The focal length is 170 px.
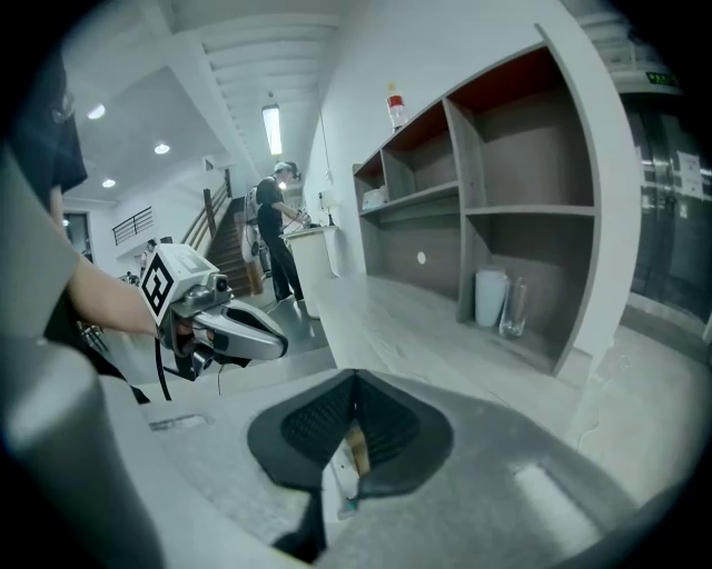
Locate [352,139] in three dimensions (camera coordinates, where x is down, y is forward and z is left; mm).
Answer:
(-1065, 989, 39)

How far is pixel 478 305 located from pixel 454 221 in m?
0.278

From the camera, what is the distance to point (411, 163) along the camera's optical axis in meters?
0.558

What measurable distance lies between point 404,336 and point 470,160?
1.471 feet

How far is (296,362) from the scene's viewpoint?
103.7 cm

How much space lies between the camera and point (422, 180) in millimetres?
551

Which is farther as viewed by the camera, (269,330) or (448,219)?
(448,219)

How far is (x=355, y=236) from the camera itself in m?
1.372

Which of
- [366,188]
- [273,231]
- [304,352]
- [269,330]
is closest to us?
[269,330]

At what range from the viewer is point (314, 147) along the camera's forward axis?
2048mm

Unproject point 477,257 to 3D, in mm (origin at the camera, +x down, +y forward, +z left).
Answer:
(-73, 366, -301)

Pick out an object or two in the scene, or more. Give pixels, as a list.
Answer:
- thin white-brown slip (352, 451)

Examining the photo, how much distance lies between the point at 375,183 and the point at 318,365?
116.0 centimetres

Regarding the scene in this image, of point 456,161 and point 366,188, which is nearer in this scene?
point 456,161

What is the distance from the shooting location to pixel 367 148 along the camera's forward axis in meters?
0.845

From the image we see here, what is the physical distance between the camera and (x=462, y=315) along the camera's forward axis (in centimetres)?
40.1

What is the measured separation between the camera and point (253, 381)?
0.896 metres

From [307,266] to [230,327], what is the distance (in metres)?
1.254
